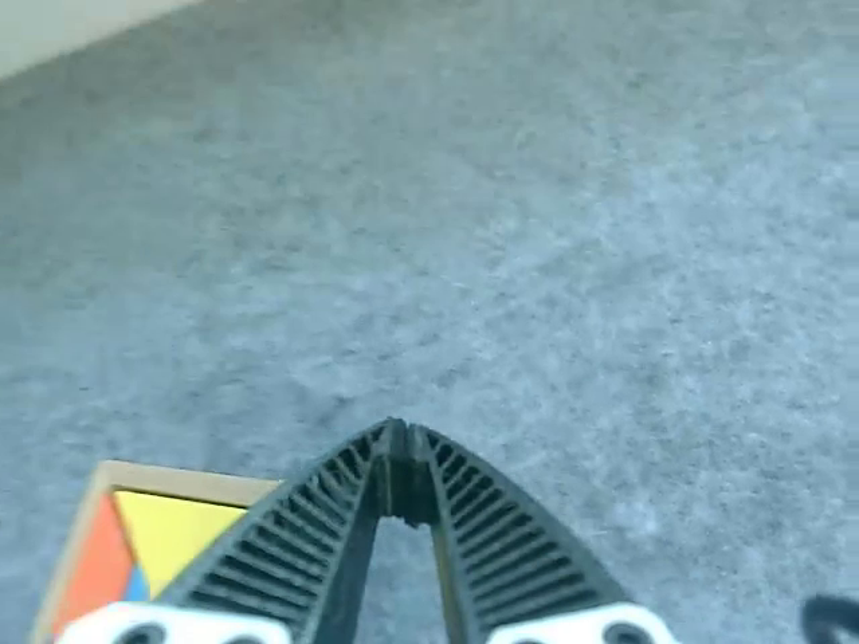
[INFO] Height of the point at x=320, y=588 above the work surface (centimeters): 12.1
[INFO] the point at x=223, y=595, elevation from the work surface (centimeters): 12.8
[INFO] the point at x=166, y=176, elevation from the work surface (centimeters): 0.0
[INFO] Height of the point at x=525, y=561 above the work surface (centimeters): 11.0
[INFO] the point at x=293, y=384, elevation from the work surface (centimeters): 0.0
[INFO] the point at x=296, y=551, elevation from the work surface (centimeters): 11.8
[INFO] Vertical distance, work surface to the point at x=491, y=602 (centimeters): 11.7
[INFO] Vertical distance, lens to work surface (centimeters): 20.3
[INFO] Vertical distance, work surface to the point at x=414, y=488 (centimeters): 9.3
